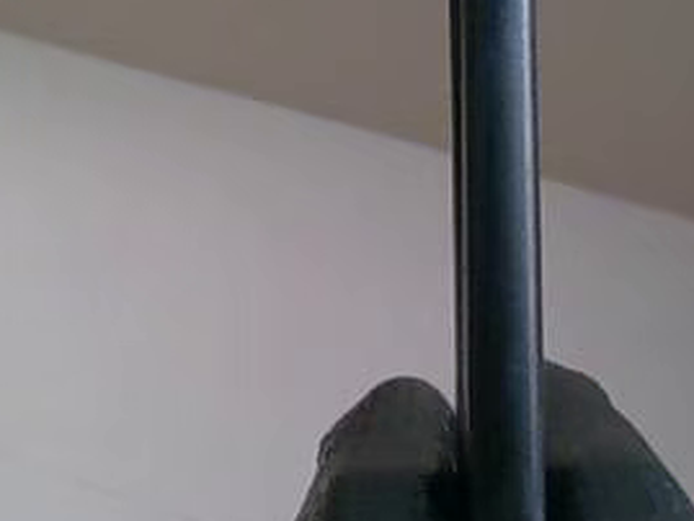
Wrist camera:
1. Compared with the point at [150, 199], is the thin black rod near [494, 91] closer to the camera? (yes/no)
Yes.
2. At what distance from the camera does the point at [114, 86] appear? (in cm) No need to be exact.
I'd say 97 cm.
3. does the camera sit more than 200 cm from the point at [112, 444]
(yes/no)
No.
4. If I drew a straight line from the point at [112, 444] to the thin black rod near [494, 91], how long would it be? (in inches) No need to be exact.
Looks like 32 in.
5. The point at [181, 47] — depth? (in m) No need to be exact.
Maybe 0.88 m.
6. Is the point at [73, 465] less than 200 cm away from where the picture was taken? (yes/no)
Yes.
